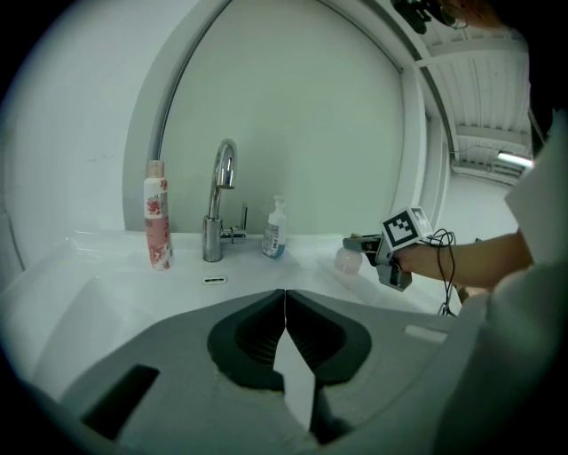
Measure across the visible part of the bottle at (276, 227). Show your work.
Real span ~ 15.5 cm
Edges: (270, 256), (283, 199)
Apparent span = sqrt((283 - 270)**2 + (256 - 199)**2) = 58 px
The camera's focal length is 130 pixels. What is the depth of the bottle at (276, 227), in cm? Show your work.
Distance from the camera = focal length * real span / apparent span = 130 * 15.5 / 58 = 34.7 cm
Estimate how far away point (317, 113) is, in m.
0.506
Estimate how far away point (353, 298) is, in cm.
28.7
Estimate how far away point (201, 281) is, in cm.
25.3
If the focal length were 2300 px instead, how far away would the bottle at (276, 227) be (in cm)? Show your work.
Distance from the camera = focal length * real span / apparent span = 2300 * 15.5 / 58 = 614.7 cm
